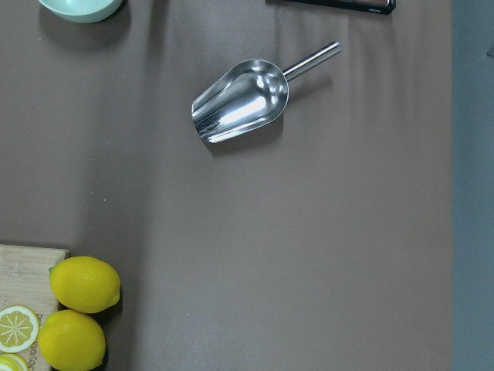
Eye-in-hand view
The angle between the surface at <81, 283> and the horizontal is 7 degrees.
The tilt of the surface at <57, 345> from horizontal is 2 degrees.
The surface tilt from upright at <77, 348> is 67 degrees.
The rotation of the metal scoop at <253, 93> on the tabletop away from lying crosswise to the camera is 26 degrees.
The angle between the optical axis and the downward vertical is 9 degrees.
